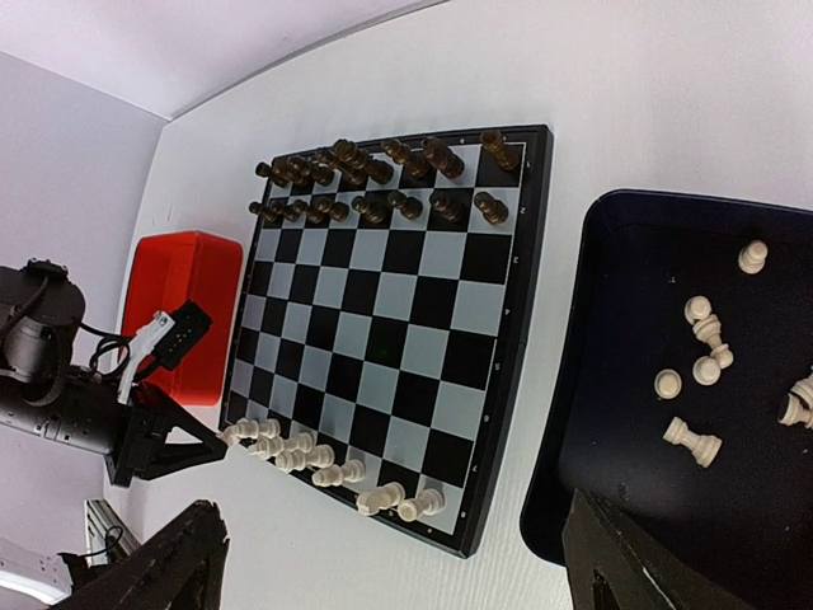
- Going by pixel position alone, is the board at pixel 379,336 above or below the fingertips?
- Above
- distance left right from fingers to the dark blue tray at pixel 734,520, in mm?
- 185 millimeters right
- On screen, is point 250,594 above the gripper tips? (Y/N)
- N
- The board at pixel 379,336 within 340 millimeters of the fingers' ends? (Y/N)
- Y
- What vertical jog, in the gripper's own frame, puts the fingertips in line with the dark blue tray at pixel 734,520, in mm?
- 91 millimeters down
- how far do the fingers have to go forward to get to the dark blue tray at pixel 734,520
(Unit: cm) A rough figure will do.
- Approx. 4 centimeters
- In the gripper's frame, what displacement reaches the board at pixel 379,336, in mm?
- 10 millimeters left, 67 millimeters down, 204 millimeters forward
